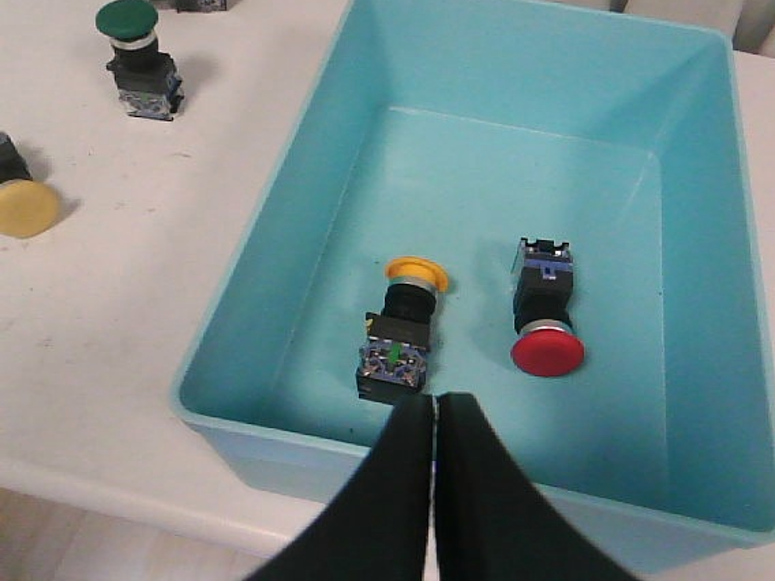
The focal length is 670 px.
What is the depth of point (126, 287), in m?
0.404
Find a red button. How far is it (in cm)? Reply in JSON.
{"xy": [547, 352], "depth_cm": 35.6}
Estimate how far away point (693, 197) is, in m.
0.410
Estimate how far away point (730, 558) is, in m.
0.337
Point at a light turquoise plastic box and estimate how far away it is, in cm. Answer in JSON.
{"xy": [478, 120], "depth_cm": 50.2}
